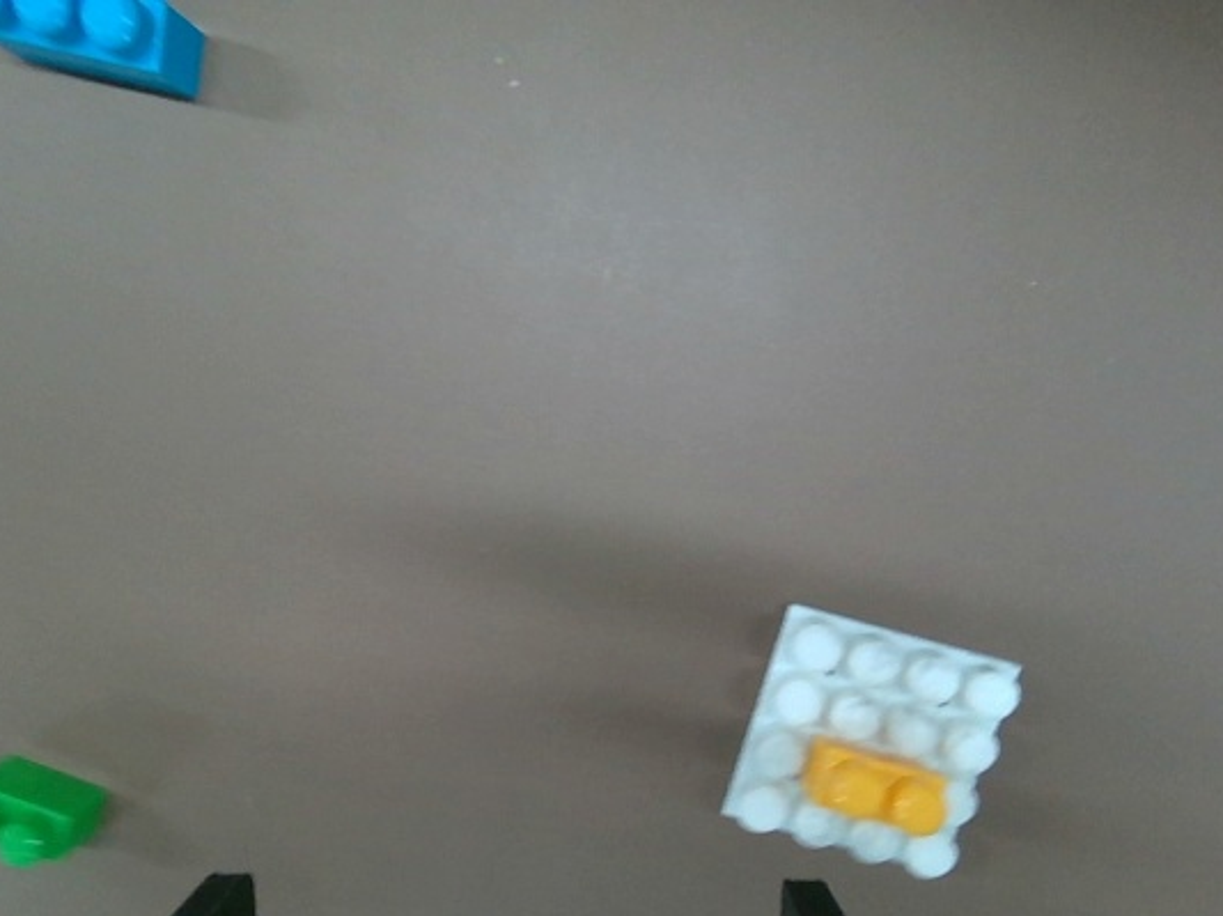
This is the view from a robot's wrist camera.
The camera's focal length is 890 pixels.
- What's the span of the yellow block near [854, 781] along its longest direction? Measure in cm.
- 7.0 cm
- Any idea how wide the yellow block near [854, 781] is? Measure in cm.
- 3.1 cm
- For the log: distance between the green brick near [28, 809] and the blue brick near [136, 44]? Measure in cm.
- 40.3 cm
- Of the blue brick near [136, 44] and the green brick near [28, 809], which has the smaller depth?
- the blue brick
